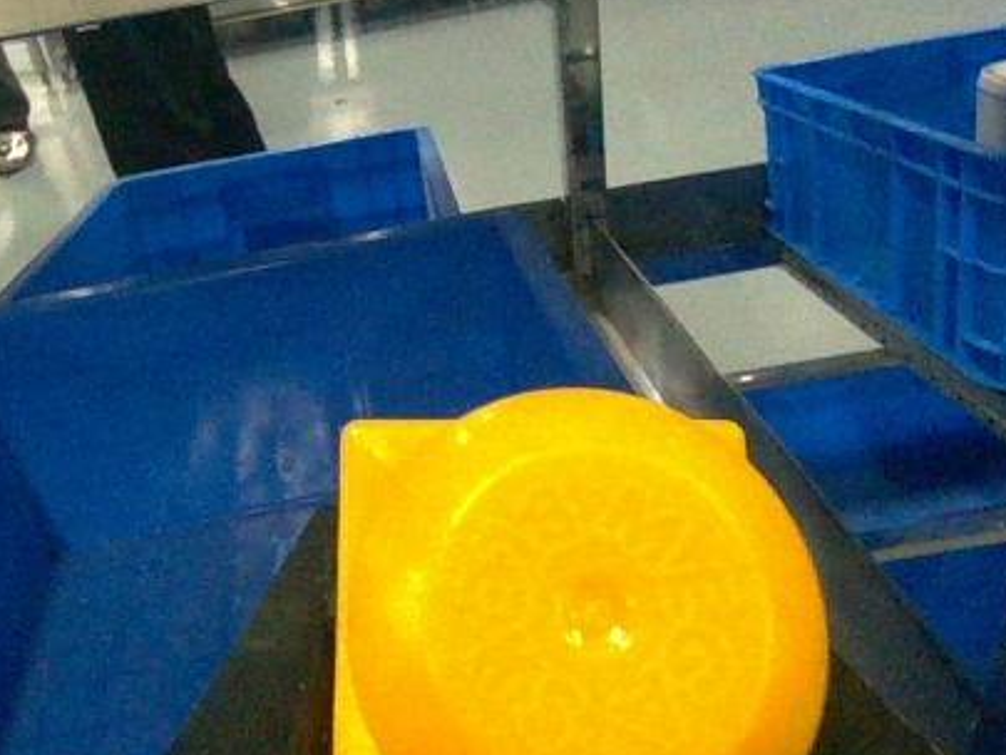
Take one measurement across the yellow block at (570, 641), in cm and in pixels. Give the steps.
Real span ≈ 3.1 cm
Opposite edges: (336, 641), (828, 641)
Span in pixels = 828 − 336 = 492 px
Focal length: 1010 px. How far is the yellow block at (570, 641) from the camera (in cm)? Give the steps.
Depth = focal length × real span / span in pixels = 1010 × 3.1 / 492 = 6.4 cm
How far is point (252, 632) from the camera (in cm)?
7.6
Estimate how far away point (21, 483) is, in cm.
60.5
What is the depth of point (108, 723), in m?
0.509
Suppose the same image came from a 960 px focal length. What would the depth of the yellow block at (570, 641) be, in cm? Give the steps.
Depth = focal length × real span / span in pixels = 960 × 3.1 / 492 = 6.0 cm
